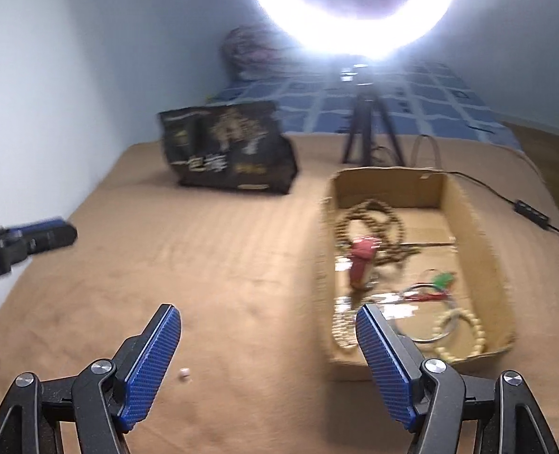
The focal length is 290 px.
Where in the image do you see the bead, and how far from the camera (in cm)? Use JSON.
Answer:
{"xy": [184, 373], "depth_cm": 26.0}

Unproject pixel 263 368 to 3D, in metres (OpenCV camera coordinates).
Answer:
(-0.014, 0.138, 0.261)

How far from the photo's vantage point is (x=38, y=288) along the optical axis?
1.250ft

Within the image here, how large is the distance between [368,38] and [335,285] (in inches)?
12.14

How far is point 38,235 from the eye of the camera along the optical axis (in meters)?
0.150

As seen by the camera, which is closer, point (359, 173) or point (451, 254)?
point (451, 254)

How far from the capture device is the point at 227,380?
0.255 meters

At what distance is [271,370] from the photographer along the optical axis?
0.258m

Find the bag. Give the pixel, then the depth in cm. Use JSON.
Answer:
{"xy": [229, 149], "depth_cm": 45.6}

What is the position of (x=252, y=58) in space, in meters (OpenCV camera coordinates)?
(-0.107, -0.693, 1.054)

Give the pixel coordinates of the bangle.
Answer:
(421, 333)

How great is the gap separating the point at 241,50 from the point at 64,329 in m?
1.141

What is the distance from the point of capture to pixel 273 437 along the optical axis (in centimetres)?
20.8

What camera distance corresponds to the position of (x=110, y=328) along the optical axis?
0.315 metres

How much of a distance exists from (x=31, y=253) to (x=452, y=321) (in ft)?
1.215

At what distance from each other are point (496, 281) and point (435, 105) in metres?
0.702

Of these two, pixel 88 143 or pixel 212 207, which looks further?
pixel 88 143

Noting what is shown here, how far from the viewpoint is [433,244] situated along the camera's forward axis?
333 mm

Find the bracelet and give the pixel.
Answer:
[466,335]

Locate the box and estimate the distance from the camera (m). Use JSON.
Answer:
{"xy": [468, 233], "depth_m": 0.291}

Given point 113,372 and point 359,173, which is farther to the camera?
point 359,173

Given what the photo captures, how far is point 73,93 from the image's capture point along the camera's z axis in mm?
501

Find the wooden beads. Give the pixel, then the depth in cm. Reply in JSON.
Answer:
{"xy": [374, 224], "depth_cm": 36.7}
